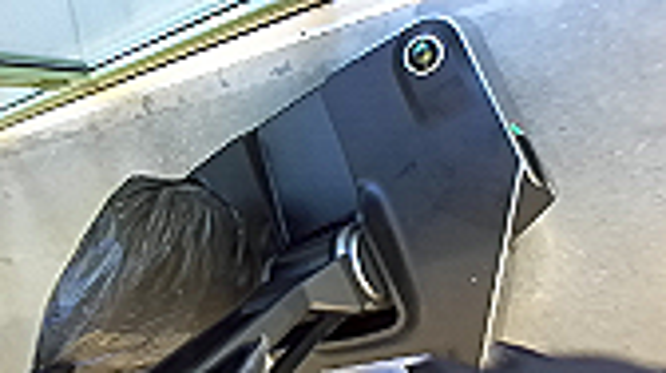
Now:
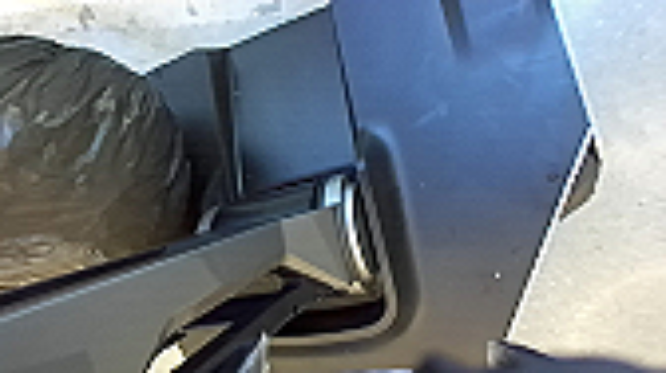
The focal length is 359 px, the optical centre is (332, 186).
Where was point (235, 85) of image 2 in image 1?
[268, 157]
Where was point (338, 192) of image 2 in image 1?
[346, 242]
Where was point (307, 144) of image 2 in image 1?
[327, 195]
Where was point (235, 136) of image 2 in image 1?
[276, 196]
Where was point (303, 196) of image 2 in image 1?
[323, 247]
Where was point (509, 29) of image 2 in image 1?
[452, 92]
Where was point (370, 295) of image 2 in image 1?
[391, 303]
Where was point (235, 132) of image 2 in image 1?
[275, 193]
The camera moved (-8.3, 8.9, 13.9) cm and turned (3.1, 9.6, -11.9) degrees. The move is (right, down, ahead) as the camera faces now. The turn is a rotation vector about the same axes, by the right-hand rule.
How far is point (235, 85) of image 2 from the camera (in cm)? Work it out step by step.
In image 1: (268, 157)
Lens distortion: small
Without the rotation = (268, 157) rotated by (-3.1, -9.6, 11.9) degrees = (210, 156)
Shift in y = 156 - 85 = 71 px
Pixels from centre = 156 - 186 = -30 px
Depth = (focal length * move down - pixels from centre * move ahead) / shift = (359 * 8.9 - (-30) * 13.9) / 71 = (3195.1 - (-417)) / 71 = 3612.1 / 71 = 50.9 cm
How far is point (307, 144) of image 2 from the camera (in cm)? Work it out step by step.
In image 1: (327, 195)
Lens distortion: small
Without the rotation = (327, 195) rotated by (-3.1, -9.6, 11.9) degrees = (263, 207)
Shift in y = 207 - 144 = 63 px
Pixels from centre = 207 - 186 = 21 px
Depth = (focal length * move down - pixels from centre * move ahead) / shift = (359 * 8.9 - 21 * 13.9) / 63 = (3195.1 - 291.9) / 63 = 2903.2 / 63 = 46.1 cm
